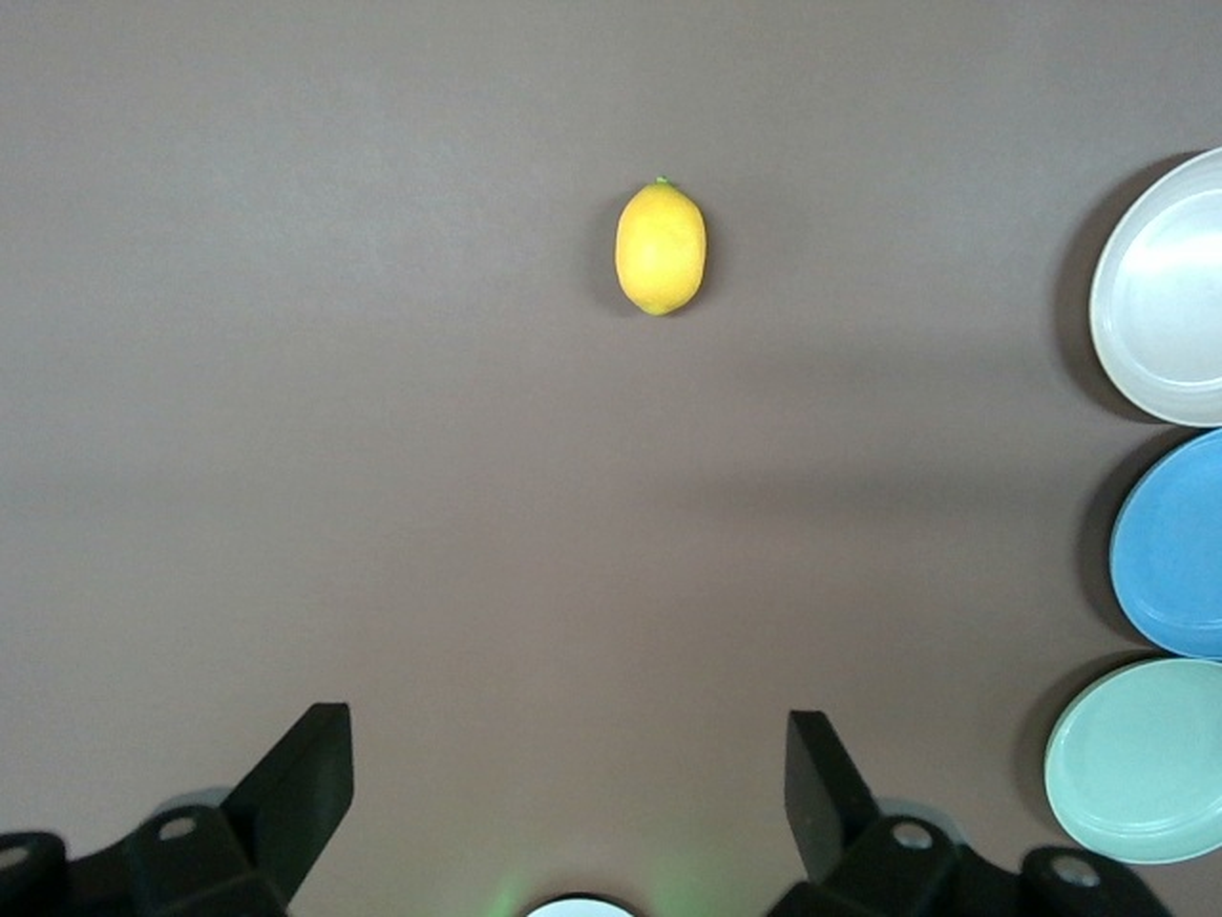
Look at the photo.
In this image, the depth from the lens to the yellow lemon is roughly 49 centimeters.
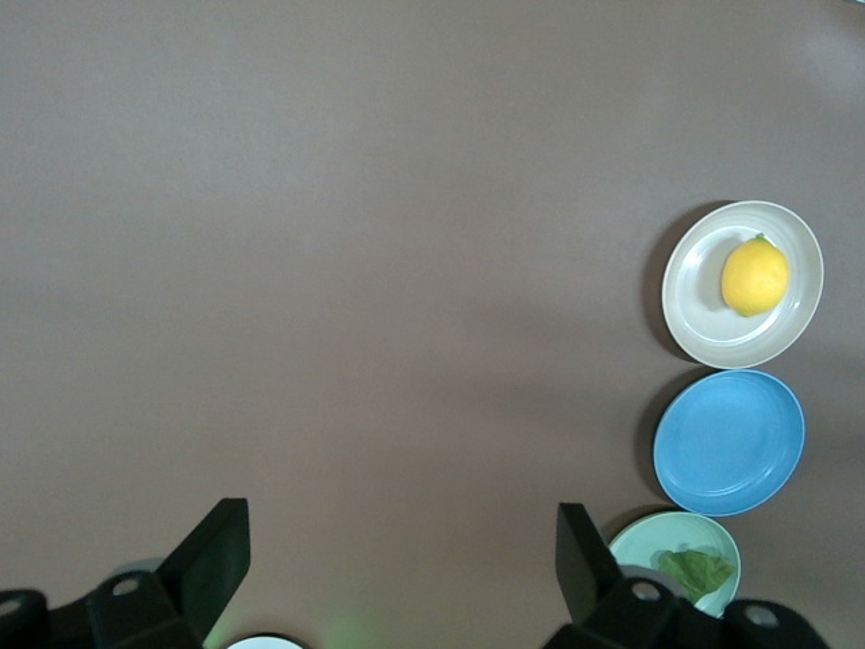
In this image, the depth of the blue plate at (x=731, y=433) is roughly 67 centimeters.
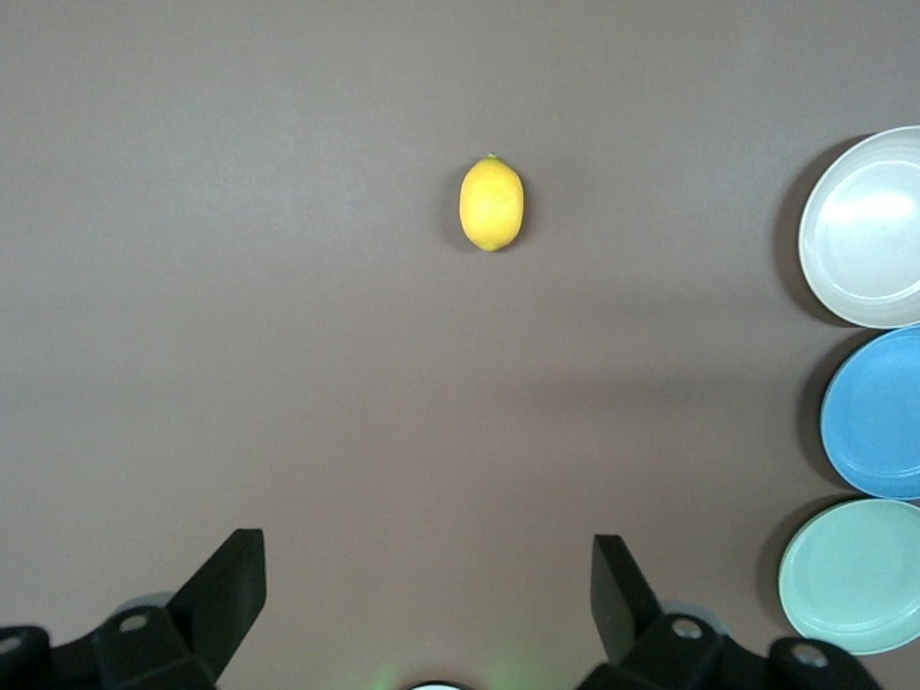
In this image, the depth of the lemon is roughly 52 centimeters.
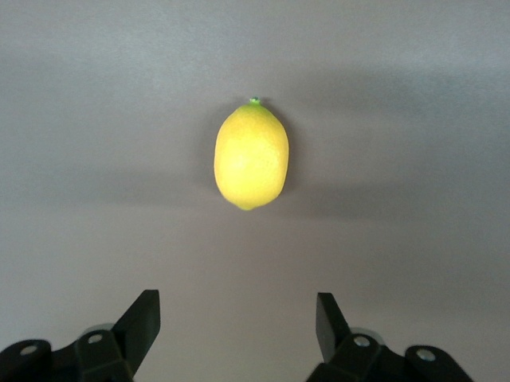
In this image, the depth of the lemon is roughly 24 centimeters.
